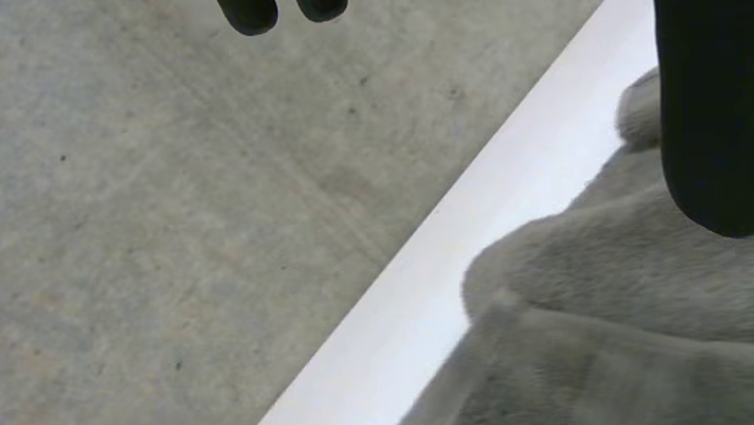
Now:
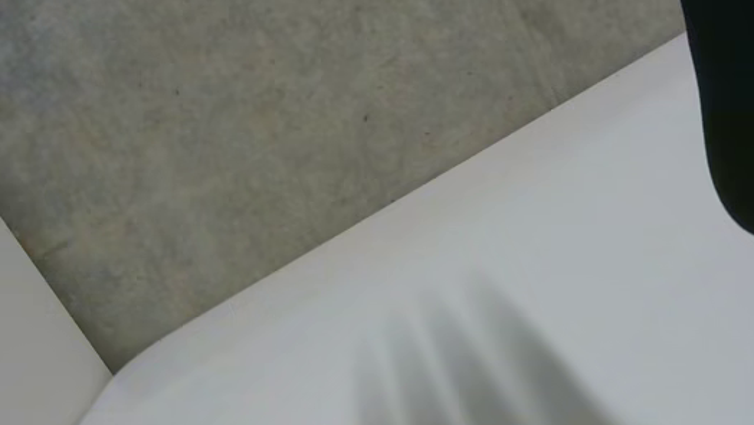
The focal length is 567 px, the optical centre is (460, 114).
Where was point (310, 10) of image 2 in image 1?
[71, 275]
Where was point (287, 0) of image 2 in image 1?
[36, 275]
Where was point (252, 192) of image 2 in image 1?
out of view
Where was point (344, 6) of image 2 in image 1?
[113, 253]
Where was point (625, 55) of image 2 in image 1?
[440, 184]
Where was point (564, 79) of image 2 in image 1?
[387, 233]
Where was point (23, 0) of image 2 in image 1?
out of view
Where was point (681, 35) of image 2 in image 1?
[487, 145]
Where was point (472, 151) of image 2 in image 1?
[314, 348]
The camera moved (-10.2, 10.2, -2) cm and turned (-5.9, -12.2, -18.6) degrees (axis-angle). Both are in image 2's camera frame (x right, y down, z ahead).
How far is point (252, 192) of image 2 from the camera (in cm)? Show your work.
In image 1: out of view, so can't triangulate
Depth by eye ≈ 62.1 cm
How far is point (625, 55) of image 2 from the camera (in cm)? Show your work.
In image 1: (440, 184)
Lens distortion: small
Corrected for the turn = (440, 184) rotated by (5.9, 12.2, 18.6) degrees = (547, 136)
Shift in y = 136 - 55 = 81 px
Pixels from centre = 136 - 114 = 22 px
Depth = (focal length · move down - pixels from centre · move ahead) / shift = (567 · 10.2 - 22 · (-2)) / 81 = (5783.4 - (-44)) / 81 = 5827.4 / 81 = 71.9 cm
